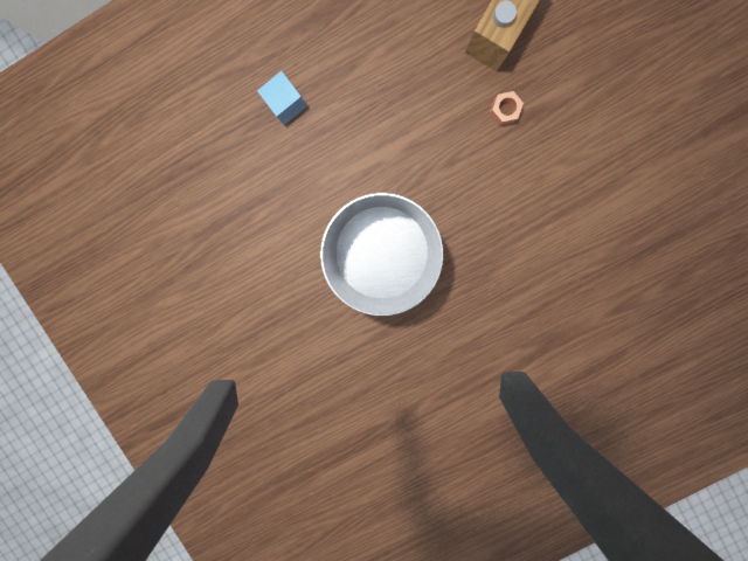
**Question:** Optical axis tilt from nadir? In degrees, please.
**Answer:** 6°

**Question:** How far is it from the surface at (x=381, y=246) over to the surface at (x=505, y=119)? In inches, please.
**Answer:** 7in

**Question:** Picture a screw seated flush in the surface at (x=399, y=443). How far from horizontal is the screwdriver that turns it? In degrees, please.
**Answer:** 90°

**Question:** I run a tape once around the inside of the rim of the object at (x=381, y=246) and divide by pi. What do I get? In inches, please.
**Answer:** 4in

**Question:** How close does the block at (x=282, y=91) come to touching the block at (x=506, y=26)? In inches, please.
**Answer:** 6in

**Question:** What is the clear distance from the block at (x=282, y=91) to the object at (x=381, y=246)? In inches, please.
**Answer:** 4in

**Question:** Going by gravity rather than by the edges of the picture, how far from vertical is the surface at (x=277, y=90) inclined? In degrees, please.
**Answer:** 90°

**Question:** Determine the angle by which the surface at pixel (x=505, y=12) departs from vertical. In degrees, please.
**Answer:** 90°

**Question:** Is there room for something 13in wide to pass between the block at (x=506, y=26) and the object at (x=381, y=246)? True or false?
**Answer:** False

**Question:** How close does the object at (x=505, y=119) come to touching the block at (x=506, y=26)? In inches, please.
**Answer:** 1in

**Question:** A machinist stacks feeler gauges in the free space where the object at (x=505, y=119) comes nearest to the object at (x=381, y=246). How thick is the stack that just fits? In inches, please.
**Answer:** 5in

